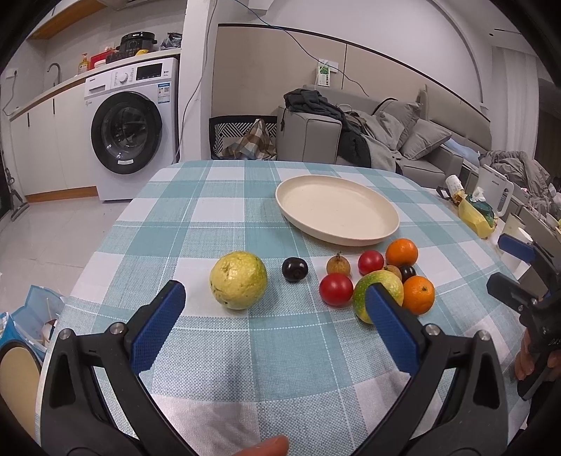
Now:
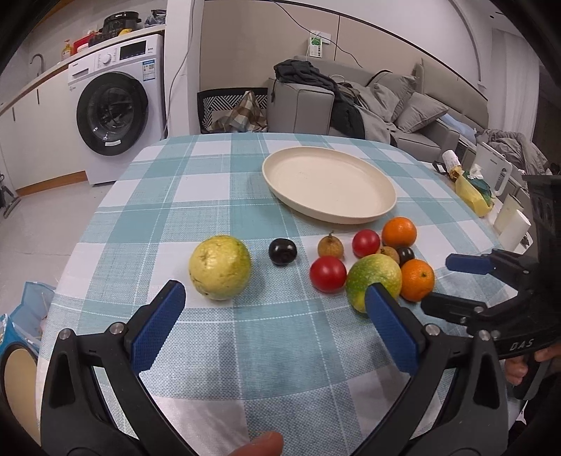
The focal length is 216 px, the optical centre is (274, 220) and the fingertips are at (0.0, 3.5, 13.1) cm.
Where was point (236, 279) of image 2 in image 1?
[255, 289]
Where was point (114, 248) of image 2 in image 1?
[132, 260]
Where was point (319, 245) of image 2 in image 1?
[328, 264]
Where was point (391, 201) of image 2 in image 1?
[395, 225]
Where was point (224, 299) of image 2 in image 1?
[241, 309]
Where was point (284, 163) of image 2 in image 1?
[295, 190]
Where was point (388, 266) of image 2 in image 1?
[390, 280]
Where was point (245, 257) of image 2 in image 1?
[263, 270]
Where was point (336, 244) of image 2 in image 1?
[343, 263]
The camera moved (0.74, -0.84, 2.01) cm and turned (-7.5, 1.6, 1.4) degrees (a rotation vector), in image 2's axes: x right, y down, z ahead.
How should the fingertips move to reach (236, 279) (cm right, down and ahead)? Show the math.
Same point in image 1: (255, 289)
Lens distortion: small
Without the rotation = (255, 289) rotated by (7.5, -1.6, -1.4) degrees = (251, 260)
Disparity in y = 260 - 279 = -19 px
Pixels from centre = 260 - 220 = 40 px
Depth = (focal length * move down - pixels from centre * move ahead) / disparity = (216 * (-0.84) - 40 * 2.01) / (-19) = (-181.44 - 80.4) / (-19) = -261.84 / (-19) = 13.8 cm
Right of the camera = (x - centre x) * depth / focal length = (236 - 274) * 13.8 / 216 = -2.4 cm
Down from the camera = (y - centre y) * depth / focal length = (279 - 220) * 13.8 / 216 = 3.8 cm
Offset = (right, down, depth) - fingertips = (-2.4, 3.8, 13.8) - (0.0, 3.5, 13.1) = (-2.4, 0.3, 0.7) cm
Between the fingers? maybe
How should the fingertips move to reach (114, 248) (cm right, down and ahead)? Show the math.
Same point in image 1: (132, 260)
Lens distortion: too large to triangulate
Depth by eye: about 18.9 cm
Right of the camera: about -17.7 cm
Down from the camera: about 3.1 cm
Offset = (right, down, depth) - fingertips = (-17.7, 3.1, 18.9) - (0.0, 3.5, 13.1) = (-17.7, -0.4, 5.8) cm
Between the fingers? no
